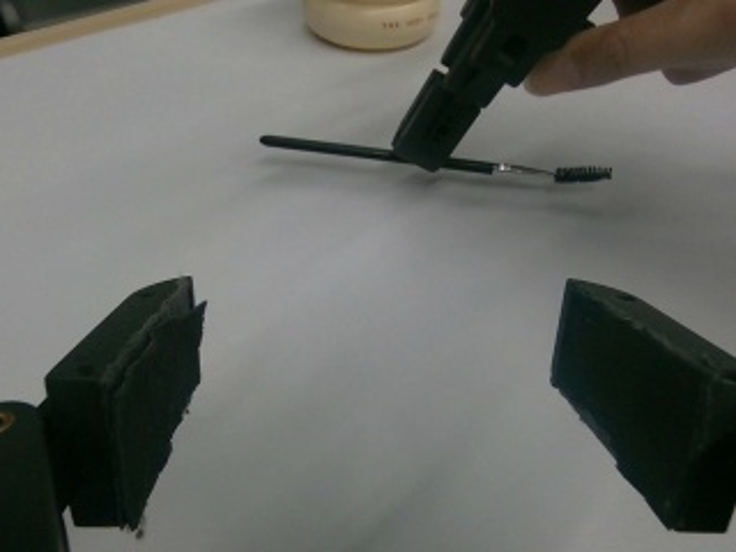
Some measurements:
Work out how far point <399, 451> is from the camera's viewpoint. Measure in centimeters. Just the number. 16.5
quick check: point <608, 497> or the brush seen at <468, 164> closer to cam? point <608, 497>
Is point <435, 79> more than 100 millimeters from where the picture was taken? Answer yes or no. Yes
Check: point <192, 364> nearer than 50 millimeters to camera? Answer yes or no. No
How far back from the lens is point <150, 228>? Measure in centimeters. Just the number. 22.6
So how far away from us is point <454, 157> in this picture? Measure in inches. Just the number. 11.0
